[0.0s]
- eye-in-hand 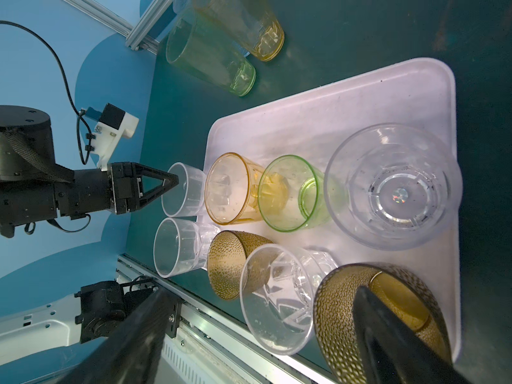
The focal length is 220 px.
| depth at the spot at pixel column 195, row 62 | 30.9 centimeters |
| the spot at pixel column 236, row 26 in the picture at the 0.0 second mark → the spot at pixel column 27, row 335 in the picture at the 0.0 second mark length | 51.6 centimeters |
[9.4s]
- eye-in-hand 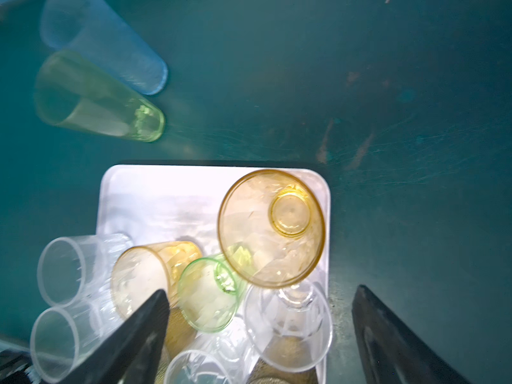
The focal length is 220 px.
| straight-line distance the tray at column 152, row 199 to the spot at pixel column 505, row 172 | 46.6 centimeters |
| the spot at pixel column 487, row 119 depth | 23.9 centimeters |
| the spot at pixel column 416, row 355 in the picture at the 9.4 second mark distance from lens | 6.4 centimeters |
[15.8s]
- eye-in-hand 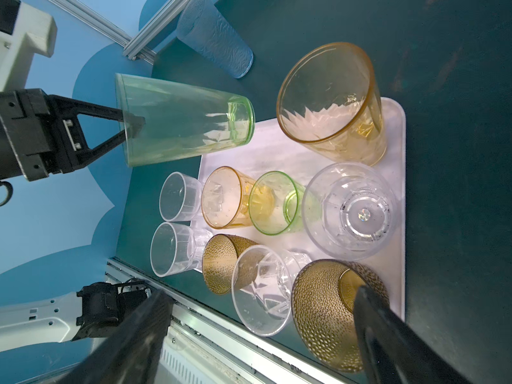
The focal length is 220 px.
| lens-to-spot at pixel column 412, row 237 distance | 23.8 centimeters |
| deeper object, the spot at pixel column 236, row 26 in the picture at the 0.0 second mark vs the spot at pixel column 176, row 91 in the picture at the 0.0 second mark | the spot at pixel column 176, row 91 in the picture at the 0.0 second mark |
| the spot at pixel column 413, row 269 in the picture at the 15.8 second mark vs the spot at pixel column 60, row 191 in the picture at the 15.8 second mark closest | the spot at pixel column 413, row 269 in the picture at the 15.8 second mark |
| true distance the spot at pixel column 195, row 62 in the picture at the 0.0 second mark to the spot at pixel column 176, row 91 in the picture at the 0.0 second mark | 35.4 centimeters |
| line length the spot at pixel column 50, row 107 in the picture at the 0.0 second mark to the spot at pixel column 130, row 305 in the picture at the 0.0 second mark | 57.6 centimeters |
